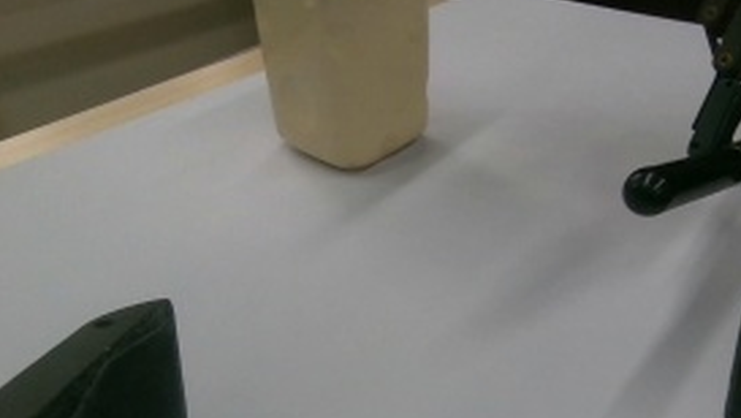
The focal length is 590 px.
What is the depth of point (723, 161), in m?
0.221
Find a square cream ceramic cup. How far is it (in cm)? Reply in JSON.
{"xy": [343, 28], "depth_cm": 30.3}
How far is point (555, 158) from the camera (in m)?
0.374
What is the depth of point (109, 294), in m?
0.286
